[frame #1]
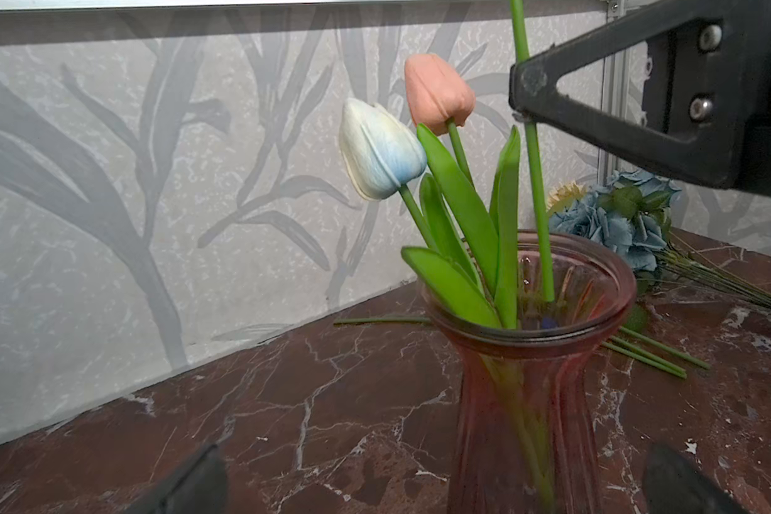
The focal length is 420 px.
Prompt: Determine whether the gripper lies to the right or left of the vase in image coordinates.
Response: Left.

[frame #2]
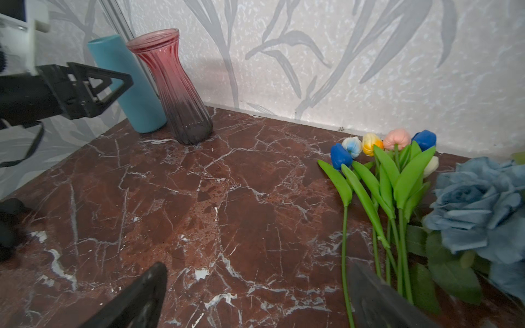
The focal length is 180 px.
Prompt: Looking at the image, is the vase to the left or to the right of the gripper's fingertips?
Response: Left.

